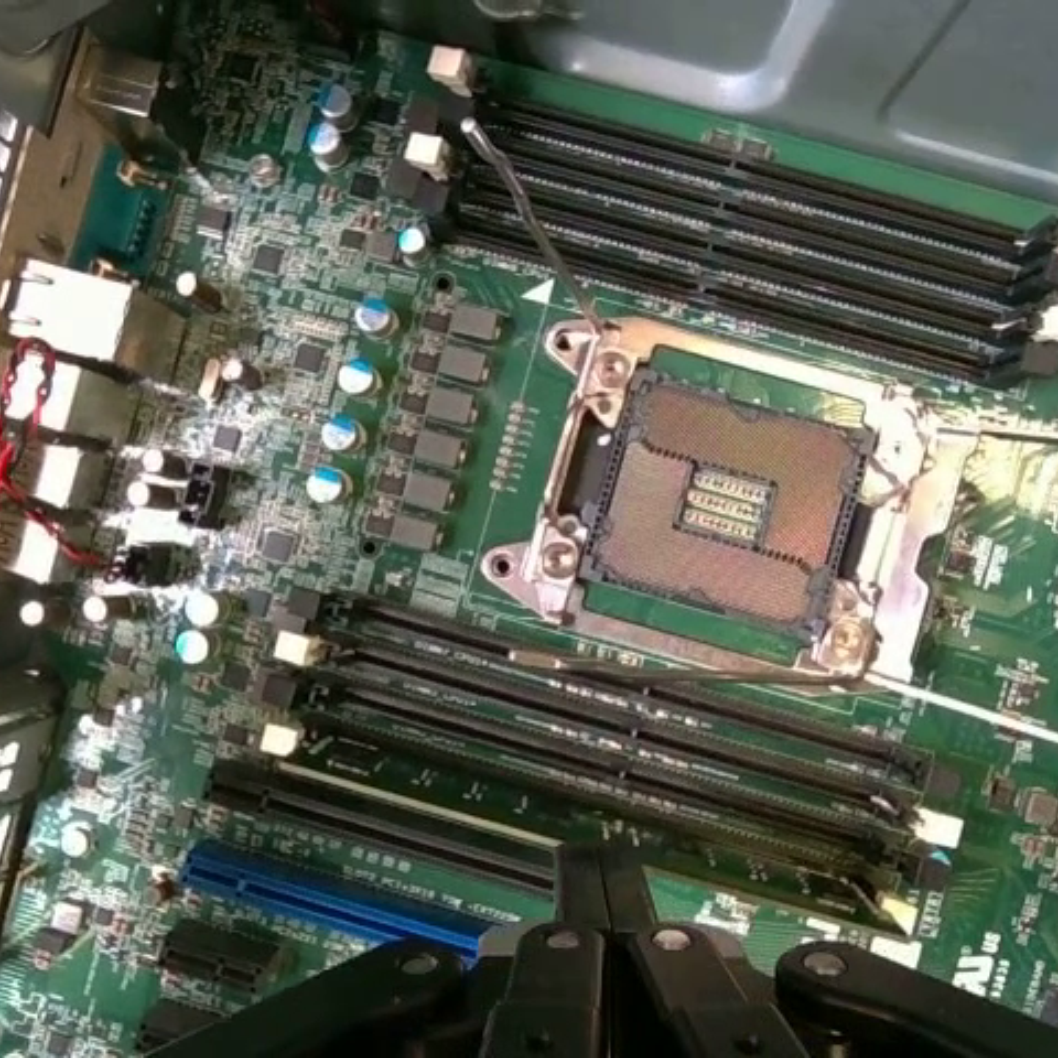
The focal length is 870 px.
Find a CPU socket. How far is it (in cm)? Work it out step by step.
Location: (779, 519)
Edges: (553, 462), (918, 557)
Size in pixels = sqrt((918 - 553)^2 + (557 - 462)^2) = 377 px
Real size ≈ 8.6 cm
Depth = focal length * real size / size in pixels = 870 * 8.6 / 377 = 19.8 cm
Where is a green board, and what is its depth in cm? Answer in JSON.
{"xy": [1048, 571], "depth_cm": 20.6}
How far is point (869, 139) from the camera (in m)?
0.203
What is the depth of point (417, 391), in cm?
21.1
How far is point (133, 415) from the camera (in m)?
0.211
